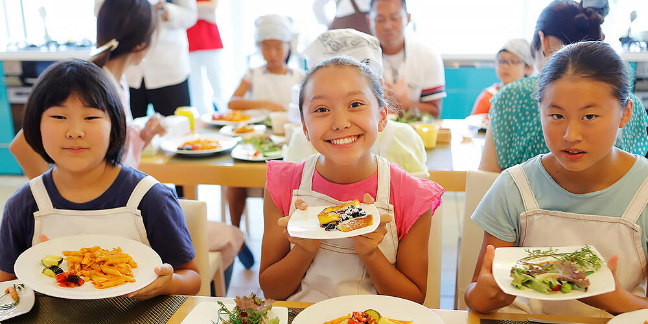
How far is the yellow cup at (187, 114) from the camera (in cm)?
279.1
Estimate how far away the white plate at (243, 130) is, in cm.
279.9
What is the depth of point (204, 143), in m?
2.488
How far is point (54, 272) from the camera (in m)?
1.152
